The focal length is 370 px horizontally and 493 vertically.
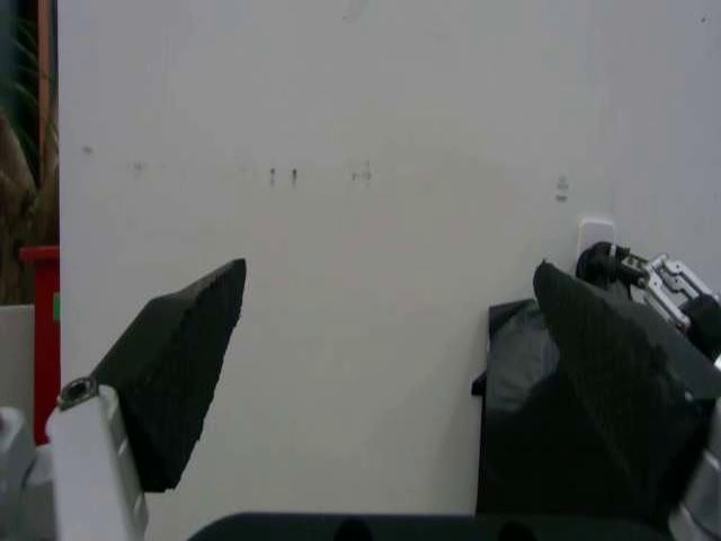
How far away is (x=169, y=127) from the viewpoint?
19.41 inches

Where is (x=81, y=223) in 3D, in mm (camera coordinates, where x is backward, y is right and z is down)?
(-497, -382, -49)

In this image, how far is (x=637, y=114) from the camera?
1.624ft

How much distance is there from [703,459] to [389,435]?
0.472 m

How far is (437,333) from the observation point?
0.509 meters

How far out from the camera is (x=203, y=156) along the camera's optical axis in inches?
19.51

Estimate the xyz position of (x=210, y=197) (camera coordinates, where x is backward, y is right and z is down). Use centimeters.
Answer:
(-49.8, -20.3, -7.6)

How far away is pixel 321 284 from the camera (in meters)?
0.506

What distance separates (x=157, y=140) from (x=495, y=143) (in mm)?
464

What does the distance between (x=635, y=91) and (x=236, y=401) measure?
642 mm

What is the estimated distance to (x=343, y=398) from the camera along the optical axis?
514 mm

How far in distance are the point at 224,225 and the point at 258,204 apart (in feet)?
0.170

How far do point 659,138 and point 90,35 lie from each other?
78.5 centimetres

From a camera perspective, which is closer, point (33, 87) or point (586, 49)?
point (586, 49)

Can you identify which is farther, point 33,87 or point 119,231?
point 33,87

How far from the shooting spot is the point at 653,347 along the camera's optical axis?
0.260ft

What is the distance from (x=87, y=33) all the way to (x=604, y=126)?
2.337ft

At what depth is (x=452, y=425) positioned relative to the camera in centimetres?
51.5

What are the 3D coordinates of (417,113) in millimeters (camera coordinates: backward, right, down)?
(-496, 81, -162)

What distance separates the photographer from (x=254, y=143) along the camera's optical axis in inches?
19.51
